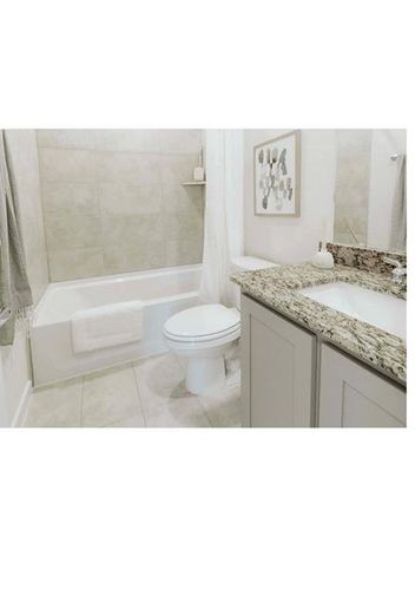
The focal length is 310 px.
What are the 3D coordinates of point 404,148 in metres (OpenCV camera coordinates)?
(0.72, -0.53, 1.14)

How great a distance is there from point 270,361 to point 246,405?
33cm

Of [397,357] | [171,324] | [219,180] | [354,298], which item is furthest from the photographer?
[219,180]

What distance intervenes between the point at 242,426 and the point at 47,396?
1176 millimetres

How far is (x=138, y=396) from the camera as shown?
1.86 meters

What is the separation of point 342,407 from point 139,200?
7.96 feet

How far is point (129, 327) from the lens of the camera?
2167mm

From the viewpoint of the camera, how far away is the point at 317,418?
943 millimetres

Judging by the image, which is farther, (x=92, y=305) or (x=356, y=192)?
(x=92, y=305)

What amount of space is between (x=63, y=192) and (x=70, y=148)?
37cm

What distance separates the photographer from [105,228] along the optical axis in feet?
8.72

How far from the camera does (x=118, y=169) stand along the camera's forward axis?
2614 mm

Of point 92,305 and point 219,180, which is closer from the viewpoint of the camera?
point 219,180

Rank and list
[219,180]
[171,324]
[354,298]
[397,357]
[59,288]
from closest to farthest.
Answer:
[397,357]
[354,298]
[171,324]
[219,180]
[59,288]

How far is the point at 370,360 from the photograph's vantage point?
2.35 feet

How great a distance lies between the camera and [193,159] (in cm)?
291

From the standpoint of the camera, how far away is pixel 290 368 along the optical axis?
3.38 feet

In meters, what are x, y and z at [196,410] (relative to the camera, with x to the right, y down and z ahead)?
(-0.06, 0.63, 1.74)

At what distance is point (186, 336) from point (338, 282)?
2.57 feet

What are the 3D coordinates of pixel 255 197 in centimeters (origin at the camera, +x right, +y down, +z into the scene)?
(33, -68, 216)

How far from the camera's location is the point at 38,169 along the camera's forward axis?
2.30 metres

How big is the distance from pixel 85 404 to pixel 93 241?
141 centimetres

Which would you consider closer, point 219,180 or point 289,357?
point 289,357
